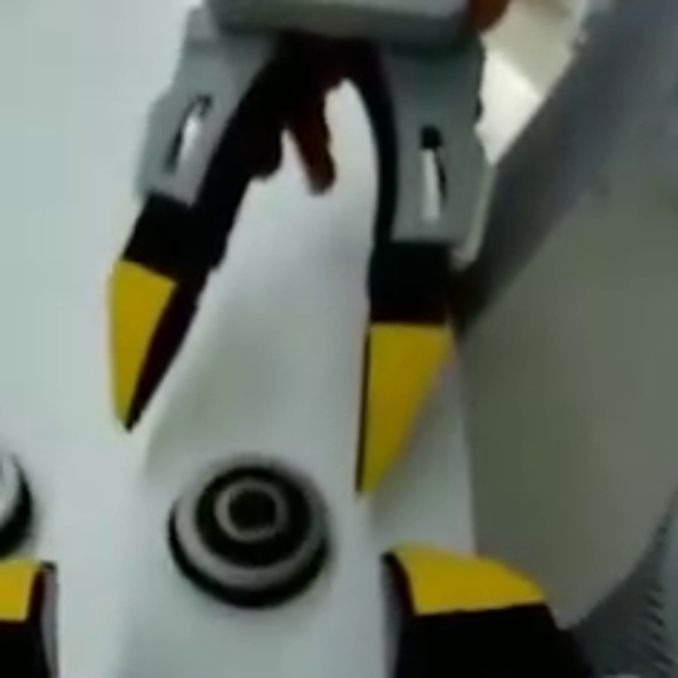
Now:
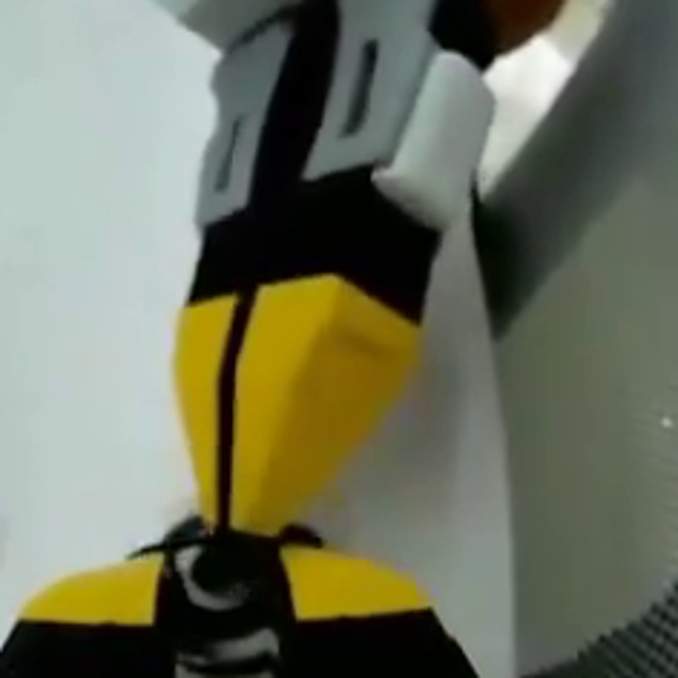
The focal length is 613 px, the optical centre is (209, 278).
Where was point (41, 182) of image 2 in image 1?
[61, 185]
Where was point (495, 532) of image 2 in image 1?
[470, 488]
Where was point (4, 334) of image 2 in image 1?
[39, 319]
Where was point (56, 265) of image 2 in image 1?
[82, 260]
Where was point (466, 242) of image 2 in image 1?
hidden
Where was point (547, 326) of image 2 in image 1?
[510, 324]
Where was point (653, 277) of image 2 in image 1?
[602, 283]
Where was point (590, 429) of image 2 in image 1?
[547, 410]
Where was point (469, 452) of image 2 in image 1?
[446, 423]
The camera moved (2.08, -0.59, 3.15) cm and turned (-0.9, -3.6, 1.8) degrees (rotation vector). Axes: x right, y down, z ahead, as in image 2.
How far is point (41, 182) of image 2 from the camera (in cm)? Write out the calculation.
Same point in image 1: (61, 185)
Lens distortion: small
With the camera's turn undone = (61, 185) rotated by (0.9, 3.6, -1.8) degrees = (98, 180)
Shift in x = 98 - 41 = 57 px
Pixels from centre = 98 - 209 = -111 px
Depth = (focal length × move right - pixels from centre × move ahead) / shift = (613 × 2.08 - (-111) × 3.15) / 57 = (1275.04 - (-349.65)) / 57 = 1624.69 / 57 = 28.5 cm
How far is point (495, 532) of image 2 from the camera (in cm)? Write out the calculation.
Same point in image 1: (470, 488)
Lens distortion: too large to triangulate
Depth by eye ≈ 14.0 cm
